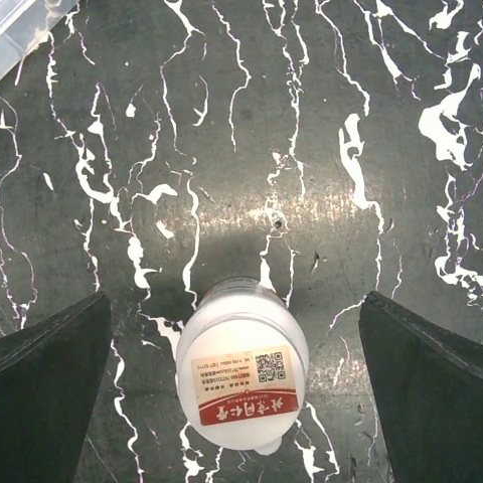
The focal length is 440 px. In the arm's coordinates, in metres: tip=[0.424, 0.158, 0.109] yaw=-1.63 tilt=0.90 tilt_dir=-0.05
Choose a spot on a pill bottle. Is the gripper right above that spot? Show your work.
Pill bottle: pixel (242, 367)
Going straight down, the gripper lands at: (234, 301)
Error right in the image ~ 0.002 m
Error up in the image ~ -0.018 m
Image right, in the arm's axes = (cos(yaw), sin(yaw)) = (cos(-1.63), sin(-1.63)) = (-0.059, -0.998)
Image up, in the arm's axes = (-sin(yaw), cos(yaw)) = (0.998, -0.059)
Move = error right * image right + error up * image up = 0.002 * (-0.059, -0.998) + (-0.018) * (0.998, -0.059) = (-0.018, -0.001) m
Goal = tip + move = (0.424, 0.158) + (-0.018, -0.001) = (0.406, 0.157) m
Length of the move = sqrt((-0.018)**2 + (-0.001)**2) = 0.018 m
Lined up (within 0.02 m)? 0.018 < 0.02, so yes
